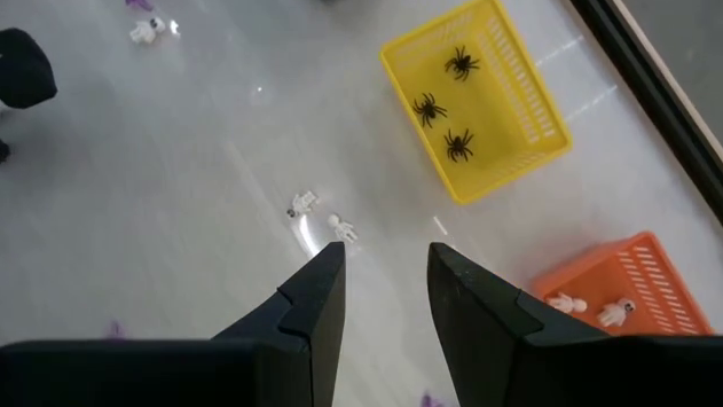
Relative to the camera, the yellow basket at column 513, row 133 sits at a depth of 14.4 in.
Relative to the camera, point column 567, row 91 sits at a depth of 14.6 in.
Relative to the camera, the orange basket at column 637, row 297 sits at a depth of 14.3 in.
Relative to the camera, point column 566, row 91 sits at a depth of 14.6 in.
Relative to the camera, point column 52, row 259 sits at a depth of 15.1 in.
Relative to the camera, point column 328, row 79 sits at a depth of 14.8 in.
